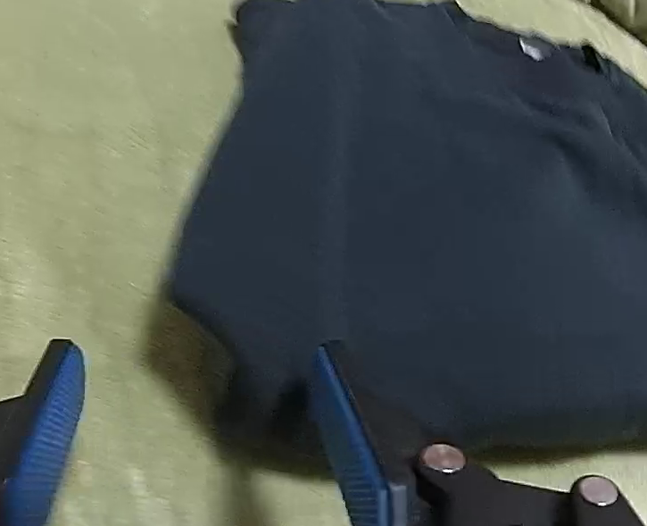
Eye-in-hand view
Input: I'd like the distance from the camera to the point at (364, 254).
[1] 0.361 meters [2] 0.702 meters [3] 0.185 meters
Output: [3] 0.185 meters
Input: Which lies at the greater depth: the point at (492, 399) or the point at (156, 23)?
[1] the point at (492, 399) [2] the point at (156, 23)
Output: [2] the point at (156, 23)
Input: Give me the depth of the point at (423, 239).
[1] 0.424 meters [2] 0.199 meters
Output: [2] 0.199 meters
